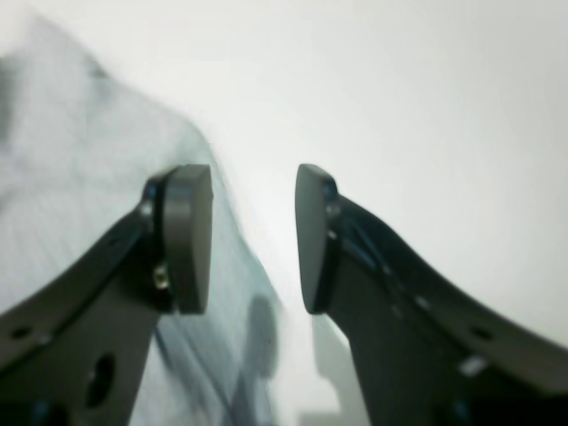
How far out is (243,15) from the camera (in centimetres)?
32.0

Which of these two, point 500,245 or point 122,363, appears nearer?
point 122,363

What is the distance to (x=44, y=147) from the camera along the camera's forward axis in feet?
0.961

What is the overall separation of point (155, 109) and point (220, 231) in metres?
0.124

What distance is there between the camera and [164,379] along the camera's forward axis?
0.236 metres

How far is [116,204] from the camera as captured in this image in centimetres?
27.5

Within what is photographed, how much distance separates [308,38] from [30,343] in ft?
1.038

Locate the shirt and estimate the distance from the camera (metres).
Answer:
(21,203), 0.279 metres

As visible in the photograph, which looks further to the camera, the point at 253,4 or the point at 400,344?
the point at 253,4

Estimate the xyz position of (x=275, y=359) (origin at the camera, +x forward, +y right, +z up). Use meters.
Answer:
(0.239, -0.006, -0.099)

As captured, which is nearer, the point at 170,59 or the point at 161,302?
the point at 161,302

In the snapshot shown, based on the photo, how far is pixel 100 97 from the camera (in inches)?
11.96

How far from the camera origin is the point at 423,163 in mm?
271

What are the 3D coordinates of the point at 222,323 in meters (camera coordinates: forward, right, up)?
(0.246, -0.044, -0.078)

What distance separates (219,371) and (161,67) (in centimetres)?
25.7

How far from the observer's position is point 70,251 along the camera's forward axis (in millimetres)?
265

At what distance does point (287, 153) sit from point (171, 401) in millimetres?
196

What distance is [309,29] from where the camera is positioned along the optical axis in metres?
0.311
